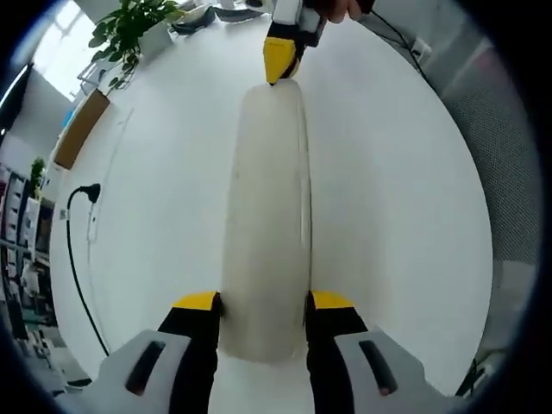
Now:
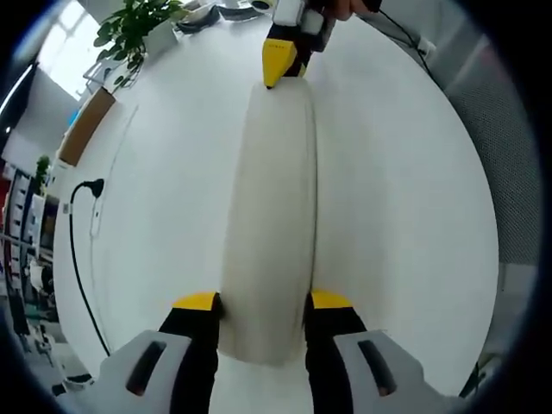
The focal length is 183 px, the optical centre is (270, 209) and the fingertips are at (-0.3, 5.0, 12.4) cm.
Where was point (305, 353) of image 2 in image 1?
[306, 352]
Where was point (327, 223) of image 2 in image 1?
[322, 224]
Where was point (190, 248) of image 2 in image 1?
[189, 253]
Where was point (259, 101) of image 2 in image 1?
[253, 102]
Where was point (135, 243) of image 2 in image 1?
[134, 247]
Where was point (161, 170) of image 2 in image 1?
[158, 174]
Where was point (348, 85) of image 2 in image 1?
[340, 84]
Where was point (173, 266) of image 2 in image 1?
[173, 270]
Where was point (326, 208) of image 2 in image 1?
[321, 209]
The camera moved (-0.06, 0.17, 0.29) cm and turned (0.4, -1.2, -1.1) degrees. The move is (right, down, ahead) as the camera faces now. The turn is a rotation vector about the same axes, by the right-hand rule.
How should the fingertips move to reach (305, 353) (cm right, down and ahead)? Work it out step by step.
Match in image 1: (306, 352)
Lens distortion: too large to triangulate
Depth by eye: about 9.6 cm
Right of the camera: about 2.4 cm
Down from the camera: about 10.0 cm
Offset = (right, down, depth) - fingertips = (2.4, 10.0, 9.6) - (-0.3, 5.0, 12.4) = (2.7, 5.0, -2.8) cm
Between the fingers? no
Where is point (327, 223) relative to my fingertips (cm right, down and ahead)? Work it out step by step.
Match in image 1: (322, 224)
Lens distortion: small
With the camera's turn undone = (322, 224) rotated by (-0.4, 1.2, 1.1) degrees = (326, 226)
Parallax in y = 226 - 223 = 3 px, too small to triangulate
Depth by eye: about 13.2 cm
Right of the camera = (x - centre x) * depth / focal length = (327 - 270) * 13.2 / 183 = 4.1 cm
Down from the camera = (y - centre y) * depth / focal length = (223 - 209) * 13.2 / 183 = 1.0 cm
Offset = (right, down, depth) - fingertips = (4.1, 1.0, 13.2) - (-0.3, 5.0, 12.4) = (4.4, -4.0, 0.8) cm
Between the fingers? no
